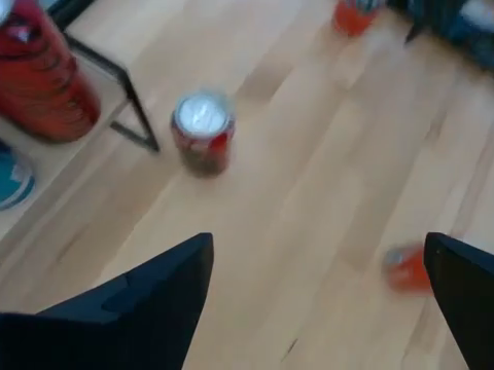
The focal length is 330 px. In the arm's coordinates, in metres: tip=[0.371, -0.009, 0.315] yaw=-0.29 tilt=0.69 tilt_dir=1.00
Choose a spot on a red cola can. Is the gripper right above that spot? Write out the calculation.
Red cola can: pixel (15, 67)
Going straight down, the gripper lands at: (235, 282)
Error right in the image ≈ -0.144 m
Error up in the image ≈ 0.101 m
Image right, in the arm's axes = (cos(yaw), sin(yaw)) = (cos(-0.29), sin(-0.29)) = (0.958, -0.286)
Image up, in the arm's axes = (-sin(yaw), cos(yaw)) = (0.286, 0.958)
Move = error right × image right + error up × image up = -0.144 × (0.958, -0.286) + 0.101 × (0.286, 0.958) = (-0.109, 0.138) m
Goal = tip + move = (0.371, -0.009) + (-0.109, 0.138) = (0.262, 0.129) m
Distance to move = √((-0.109)² + 0.138²) = 0.176 m
Lined up (within 0.02 m)? 0.176 ≥ 0.02, so no
